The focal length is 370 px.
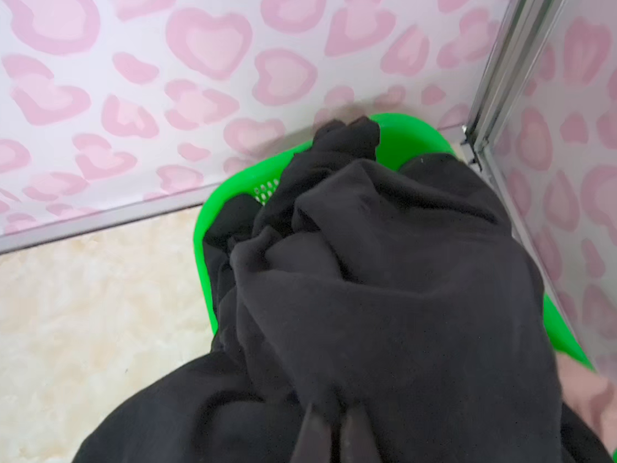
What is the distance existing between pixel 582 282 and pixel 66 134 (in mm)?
566

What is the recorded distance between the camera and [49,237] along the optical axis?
0.515 m

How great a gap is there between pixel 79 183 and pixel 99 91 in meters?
0.156

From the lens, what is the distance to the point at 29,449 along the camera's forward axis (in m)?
0.417

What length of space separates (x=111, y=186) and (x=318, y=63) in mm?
305

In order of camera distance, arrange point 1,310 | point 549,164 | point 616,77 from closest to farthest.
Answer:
1. point 616,77
2. point 549,164
3. point 1,310

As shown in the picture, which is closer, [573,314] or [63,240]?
[573,314]

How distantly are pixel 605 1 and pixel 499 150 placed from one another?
23.0cm

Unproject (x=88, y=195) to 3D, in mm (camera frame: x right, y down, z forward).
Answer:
(-281, -45, 494)

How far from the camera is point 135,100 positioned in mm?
373

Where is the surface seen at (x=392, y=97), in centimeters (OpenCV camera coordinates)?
(10.0, -14.9, 42.4)

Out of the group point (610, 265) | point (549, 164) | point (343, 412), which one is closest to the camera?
point (343, 412)

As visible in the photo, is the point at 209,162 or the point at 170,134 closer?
the point at 170,134

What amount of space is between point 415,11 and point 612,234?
267mm

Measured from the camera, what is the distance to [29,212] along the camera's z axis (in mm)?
504

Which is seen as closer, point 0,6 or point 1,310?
point 0,6

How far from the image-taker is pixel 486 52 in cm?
38.4

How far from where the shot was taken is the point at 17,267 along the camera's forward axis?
49.6cm

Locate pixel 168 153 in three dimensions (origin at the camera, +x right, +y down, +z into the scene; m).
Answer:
(-0.165, -0.088, 0.448)

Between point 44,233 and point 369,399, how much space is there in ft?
1.847

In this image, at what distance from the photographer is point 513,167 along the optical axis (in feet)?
1.520

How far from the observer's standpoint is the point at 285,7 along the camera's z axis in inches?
12.14

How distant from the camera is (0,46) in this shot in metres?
0.305
